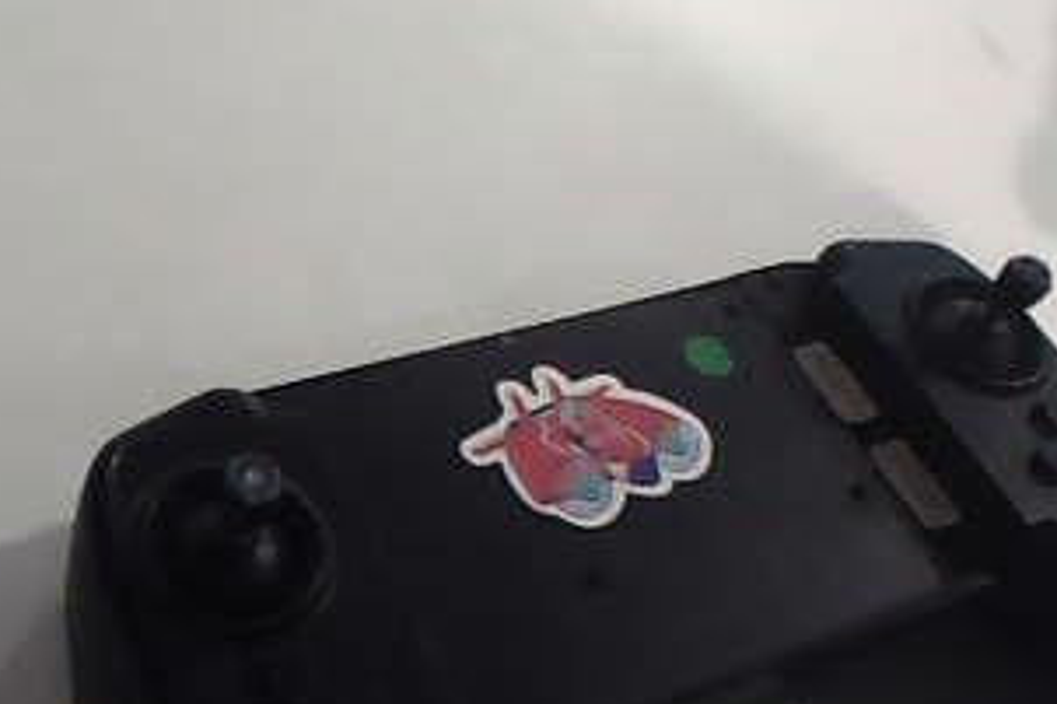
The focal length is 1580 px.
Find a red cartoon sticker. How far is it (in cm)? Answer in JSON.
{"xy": [589, 443], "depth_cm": 31.0}
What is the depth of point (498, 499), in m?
0.29
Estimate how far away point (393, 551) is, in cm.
27.3
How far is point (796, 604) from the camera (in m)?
0.30
